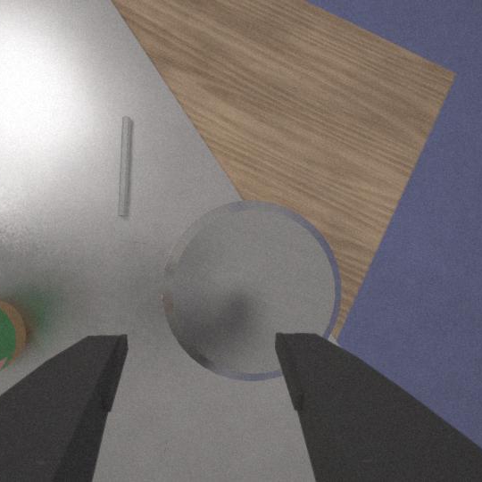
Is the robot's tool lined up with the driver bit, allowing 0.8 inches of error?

no

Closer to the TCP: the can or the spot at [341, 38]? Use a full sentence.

The jaws are nearer to one of the can and the spot at [341, 38], namely the can.

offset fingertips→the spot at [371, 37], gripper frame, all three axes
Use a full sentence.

Seen from the gripper's frame, the fingertips reach the spot at [371, 37] by moving 4.8 inches to the right, 3.8 inches up and 8.8 inches forward.

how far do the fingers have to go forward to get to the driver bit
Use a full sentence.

Looking down the gripper's axis, the fingertips are behind the driver bit by 6.9 inches.

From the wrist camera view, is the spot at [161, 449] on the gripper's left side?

yes

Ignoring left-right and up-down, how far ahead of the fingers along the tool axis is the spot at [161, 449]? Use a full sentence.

The forward offset of the spot at [161, 449] from the gripper's fingertips along the gripper's axis is 4.4 inches.

